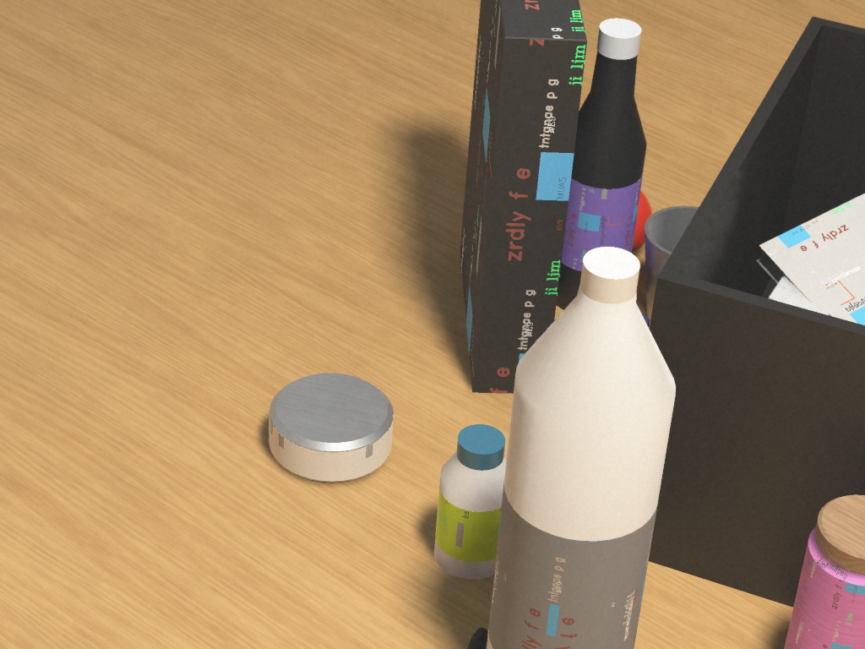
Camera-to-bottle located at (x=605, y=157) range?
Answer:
Maybe 1.51 m.
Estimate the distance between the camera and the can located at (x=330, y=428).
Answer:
Roughly 1.40 m.
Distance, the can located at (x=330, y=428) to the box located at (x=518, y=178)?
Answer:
About 0.21 m apart.
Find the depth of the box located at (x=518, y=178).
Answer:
It's roughly 1.40 m from the lens.
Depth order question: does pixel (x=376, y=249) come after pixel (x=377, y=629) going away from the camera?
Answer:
yes
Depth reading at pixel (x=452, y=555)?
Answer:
I'd say 1.34 m.
